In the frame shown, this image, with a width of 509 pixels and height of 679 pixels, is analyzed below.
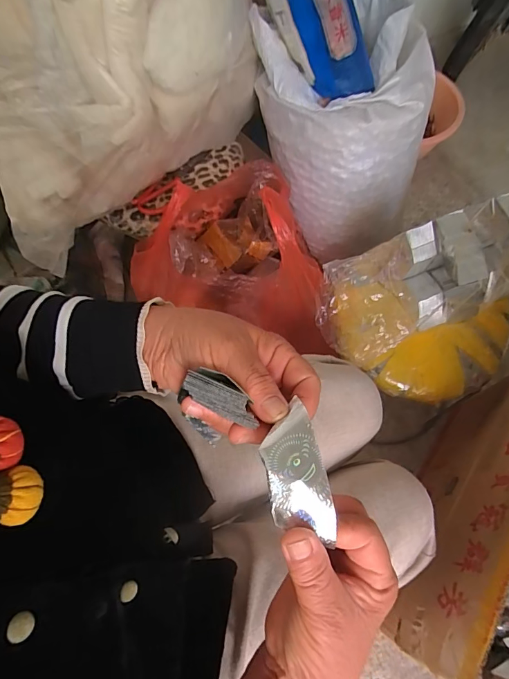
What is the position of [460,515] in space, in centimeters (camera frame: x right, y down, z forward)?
(28.9, 24.7, 51.3)

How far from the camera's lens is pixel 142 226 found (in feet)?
2.536

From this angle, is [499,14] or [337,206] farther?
[499,14]

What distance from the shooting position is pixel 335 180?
729 mm

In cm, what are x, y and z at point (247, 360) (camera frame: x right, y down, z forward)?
(-0.4, 1.5, 24.4)

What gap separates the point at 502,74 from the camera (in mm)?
1328

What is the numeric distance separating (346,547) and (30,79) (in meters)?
0.638

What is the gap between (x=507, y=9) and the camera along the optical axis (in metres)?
1.208

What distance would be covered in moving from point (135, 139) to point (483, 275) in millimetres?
514

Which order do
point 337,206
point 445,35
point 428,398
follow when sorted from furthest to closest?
point 445,35
point 337,206
point 428,398

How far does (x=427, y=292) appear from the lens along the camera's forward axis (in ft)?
1.983

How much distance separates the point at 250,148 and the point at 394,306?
1.907 feet

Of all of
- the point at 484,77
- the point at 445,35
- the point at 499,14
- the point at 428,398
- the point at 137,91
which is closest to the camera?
the point at 137,91

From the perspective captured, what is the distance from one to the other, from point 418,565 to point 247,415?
33.0cm

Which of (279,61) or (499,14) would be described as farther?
(499,14)

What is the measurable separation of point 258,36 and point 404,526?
739mm

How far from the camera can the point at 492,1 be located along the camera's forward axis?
115.6 cm

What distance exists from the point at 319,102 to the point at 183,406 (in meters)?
0.632

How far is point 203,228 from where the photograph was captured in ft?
2.616

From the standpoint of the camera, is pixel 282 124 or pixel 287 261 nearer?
pixel 287 261

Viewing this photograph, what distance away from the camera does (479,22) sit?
3.871ft

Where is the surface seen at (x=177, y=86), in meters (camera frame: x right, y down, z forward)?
(-0.098, -0.322, 0.543)

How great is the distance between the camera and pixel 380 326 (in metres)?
0.530
